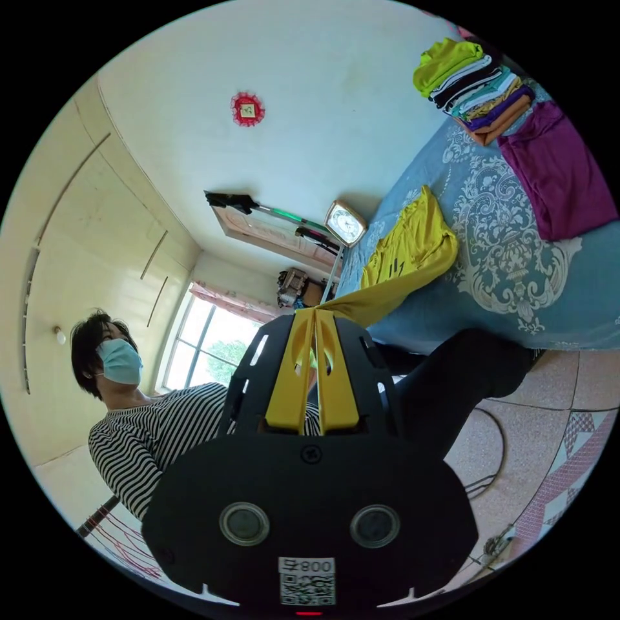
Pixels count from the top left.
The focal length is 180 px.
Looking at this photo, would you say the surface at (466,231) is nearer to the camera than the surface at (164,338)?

Yes

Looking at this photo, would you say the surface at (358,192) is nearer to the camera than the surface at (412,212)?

No

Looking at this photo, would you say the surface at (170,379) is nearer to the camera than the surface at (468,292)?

No

